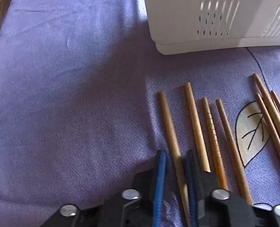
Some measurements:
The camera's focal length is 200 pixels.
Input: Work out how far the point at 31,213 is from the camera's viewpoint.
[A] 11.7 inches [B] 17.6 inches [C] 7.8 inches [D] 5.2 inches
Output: D
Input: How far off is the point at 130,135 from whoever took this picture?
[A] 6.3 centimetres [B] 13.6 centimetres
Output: B
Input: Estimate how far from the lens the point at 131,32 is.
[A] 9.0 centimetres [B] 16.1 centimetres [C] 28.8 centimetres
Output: B
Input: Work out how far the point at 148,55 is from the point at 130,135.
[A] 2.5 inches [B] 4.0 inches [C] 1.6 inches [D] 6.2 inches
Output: A
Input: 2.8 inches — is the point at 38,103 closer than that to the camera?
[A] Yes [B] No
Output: B
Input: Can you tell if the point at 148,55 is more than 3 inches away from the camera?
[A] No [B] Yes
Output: B
